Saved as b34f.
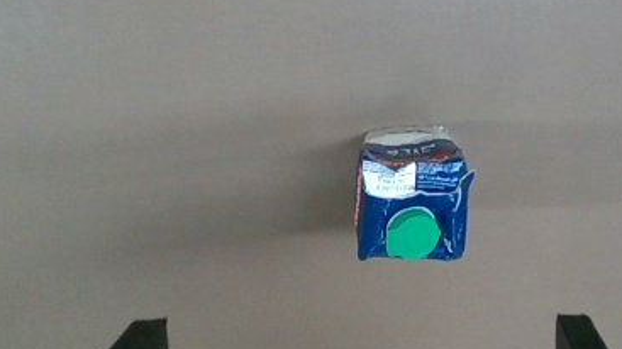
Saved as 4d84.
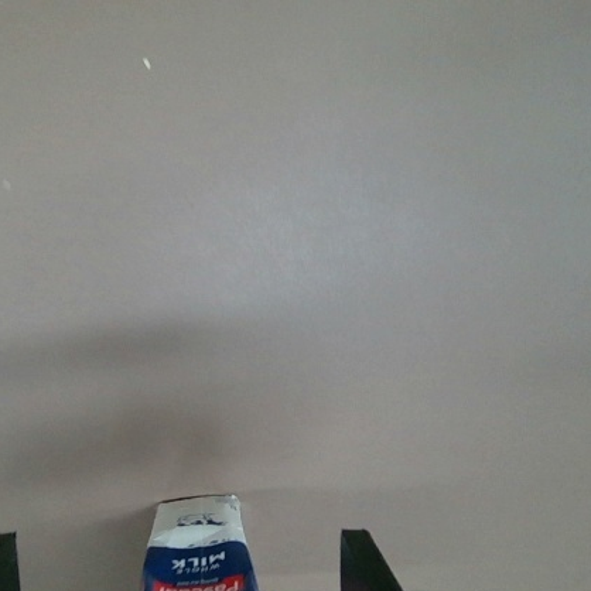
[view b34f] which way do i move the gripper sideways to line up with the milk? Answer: Right
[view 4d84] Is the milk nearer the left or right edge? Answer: Left
